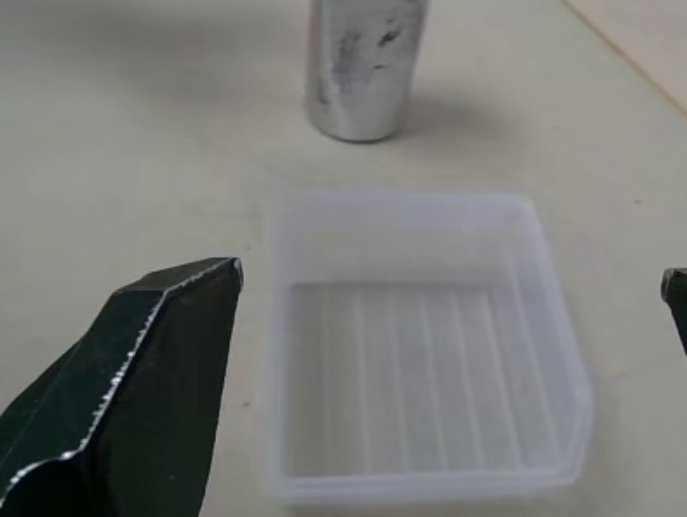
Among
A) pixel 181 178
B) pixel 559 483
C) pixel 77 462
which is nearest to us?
pixel 77 462

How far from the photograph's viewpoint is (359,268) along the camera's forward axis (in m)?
0.286

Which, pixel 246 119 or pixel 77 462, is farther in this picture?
pixel 246 119

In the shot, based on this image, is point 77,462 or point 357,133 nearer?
point 77,462

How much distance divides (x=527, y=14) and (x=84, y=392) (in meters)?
0.433

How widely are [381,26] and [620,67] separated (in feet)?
0.636

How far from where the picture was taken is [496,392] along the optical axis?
25.4 cm

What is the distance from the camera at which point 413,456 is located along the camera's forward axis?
237 mm

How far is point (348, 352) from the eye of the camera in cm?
26.2

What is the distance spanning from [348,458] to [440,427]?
0.114 feet

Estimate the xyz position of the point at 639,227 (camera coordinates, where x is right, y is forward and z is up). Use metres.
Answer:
(0.138, 0.312, 0.015)

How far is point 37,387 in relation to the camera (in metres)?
0.067

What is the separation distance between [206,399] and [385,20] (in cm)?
23.2

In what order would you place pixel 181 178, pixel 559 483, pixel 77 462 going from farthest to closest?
pixel 181 178, pixel 559 483, pixel 77 462

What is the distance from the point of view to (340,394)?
0.824 feet

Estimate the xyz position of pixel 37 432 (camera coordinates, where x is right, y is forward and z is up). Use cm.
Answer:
(-2.6, 6.2, -1.5)

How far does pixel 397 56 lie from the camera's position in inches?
11.80

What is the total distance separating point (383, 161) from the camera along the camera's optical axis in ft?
1.082

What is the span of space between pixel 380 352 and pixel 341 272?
1.56 inches

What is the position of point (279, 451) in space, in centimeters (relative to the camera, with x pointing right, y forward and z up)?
(-2.1, 23.5, -6.4)

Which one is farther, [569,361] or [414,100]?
[414,100]

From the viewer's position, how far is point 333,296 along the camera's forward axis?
0.277 metres

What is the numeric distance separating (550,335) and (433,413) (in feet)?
0.193
